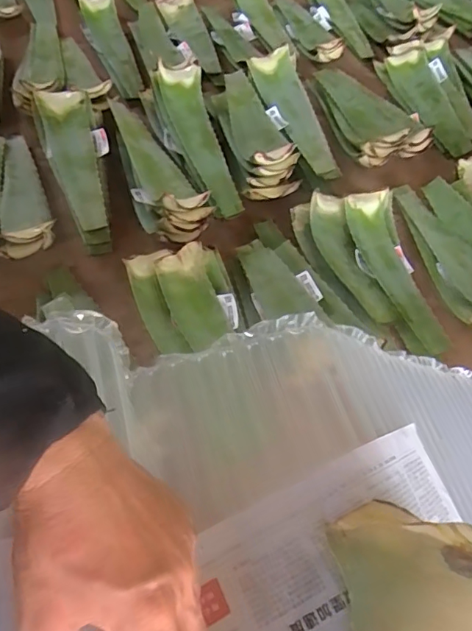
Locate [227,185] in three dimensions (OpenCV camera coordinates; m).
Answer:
(-0.019, -0.293, 1.139)

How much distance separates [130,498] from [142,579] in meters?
0.036

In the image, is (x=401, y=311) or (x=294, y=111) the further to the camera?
(x=294, y=111)

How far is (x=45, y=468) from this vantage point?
0.741 ft

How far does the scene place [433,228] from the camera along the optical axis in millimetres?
1182

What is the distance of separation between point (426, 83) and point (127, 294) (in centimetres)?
109.1

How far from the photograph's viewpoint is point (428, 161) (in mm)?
1341

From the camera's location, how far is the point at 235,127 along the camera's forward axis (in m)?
1.240

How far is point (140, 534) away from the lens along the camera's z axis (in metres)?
0.236

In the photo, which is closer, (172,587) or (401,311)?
(172,587)

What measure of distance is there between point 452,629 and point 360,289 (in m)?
0.837

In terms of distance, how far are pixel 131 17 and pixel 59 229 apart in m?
0.898

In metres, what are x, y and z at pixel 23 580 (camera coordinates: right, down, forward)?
(-0.092, 0.114, 0.217)

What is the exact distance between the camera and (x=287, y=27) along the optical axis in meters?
1.638

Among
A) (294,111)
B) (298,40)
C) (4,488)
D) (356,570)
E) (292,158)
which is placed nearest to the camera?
(4,488)

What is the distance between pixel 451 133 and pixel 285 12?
0.747 meters

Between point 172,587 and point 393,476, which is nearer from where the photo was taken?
point 172,587

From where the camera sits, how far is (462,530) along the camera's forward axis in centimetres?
33.0

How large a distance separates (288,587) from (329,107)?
1339 mm

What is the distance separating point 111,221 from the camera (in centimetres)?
110.5

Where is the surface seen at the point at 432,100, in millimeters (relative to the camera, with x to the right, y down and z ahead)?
(568, -620, 1455)

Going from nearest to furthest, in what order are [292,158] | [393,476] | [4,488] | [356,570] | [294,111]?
[4,488], [356,570], [393,476], [292,158], [294,111]

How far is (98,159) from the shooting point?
3.724 feet
